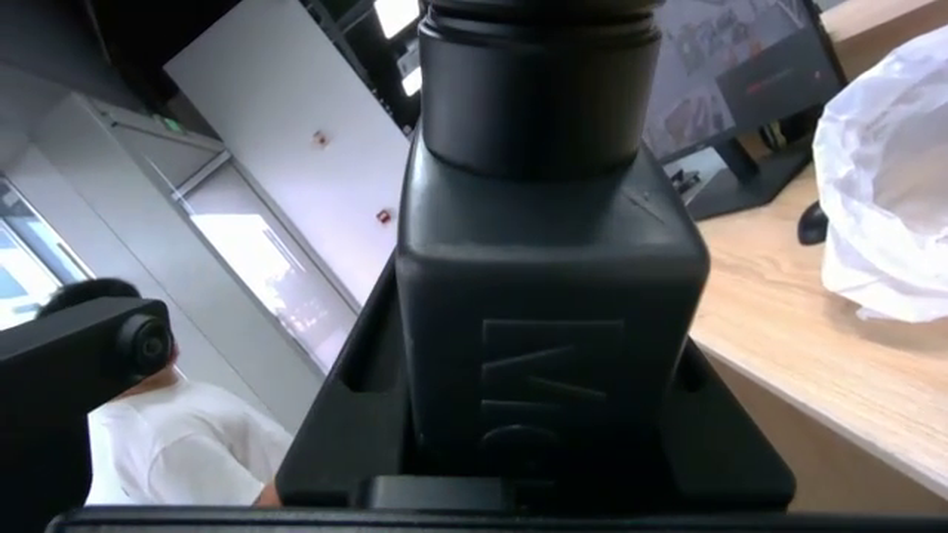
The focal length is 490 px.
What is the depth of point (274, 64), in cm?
356.8
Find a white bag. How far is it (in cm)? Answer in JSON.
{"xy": [880, 142], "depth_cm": 51.1}
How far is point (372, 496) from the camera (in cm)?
6.2
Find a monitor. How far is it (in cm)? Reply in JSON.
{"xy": [748, 71], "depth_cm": 73.6}
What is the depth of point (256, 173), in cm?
364.6
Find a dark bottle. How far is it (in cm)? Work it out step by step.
Pixel: (551, 258)
Endpoints: (399, 238), (699, 238)
Size in the image = 699 − 399 = 300 px
Actual size ≈ 3.7 cm
Distance = focal length × actual size ÷ size in the image = 490 × 3.7 ÷ 300 = 6.0 cm
